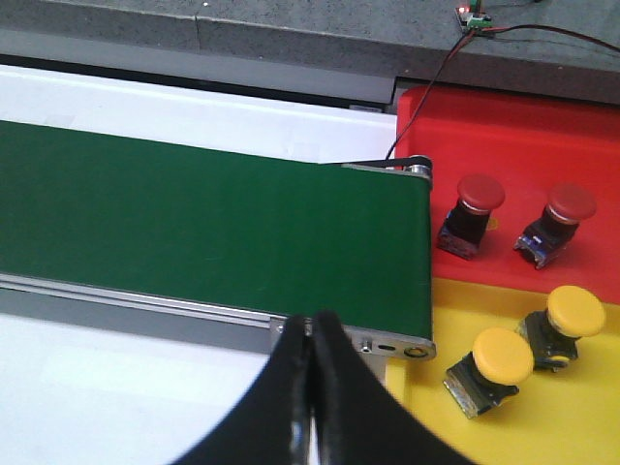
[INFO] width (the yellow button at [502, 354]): 3.7 centimeters
